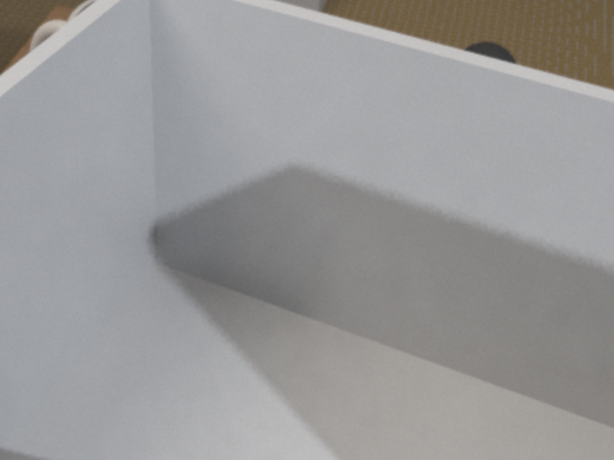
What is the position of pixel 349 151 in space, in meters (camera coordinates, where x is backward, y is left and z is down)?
(-0.477, -0.019, -0.035)

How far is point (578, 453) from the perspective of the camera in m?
0.494

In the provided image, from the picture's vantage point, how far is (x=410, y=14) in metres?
2.509

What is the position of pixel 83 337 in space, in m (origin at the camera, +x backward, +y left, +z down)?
(-0.516, 0.109, 0.053)

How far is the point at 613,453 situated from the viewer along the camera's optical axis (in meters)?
0.495

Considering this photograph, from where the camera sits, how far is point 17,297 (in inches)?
17.49

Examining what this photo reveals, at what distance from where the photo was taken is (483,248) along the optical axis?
1.568 ft

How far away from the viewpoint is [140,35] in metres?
0.476

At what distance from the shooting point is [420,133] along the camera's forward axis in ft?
1.497

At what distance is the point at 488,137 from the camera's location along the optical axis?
0.444m

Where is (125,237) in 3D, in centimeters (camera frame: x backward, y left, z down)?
(-52.6, 9.0, 0.4)

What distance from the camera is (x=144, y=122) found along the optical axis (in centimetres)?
50.7
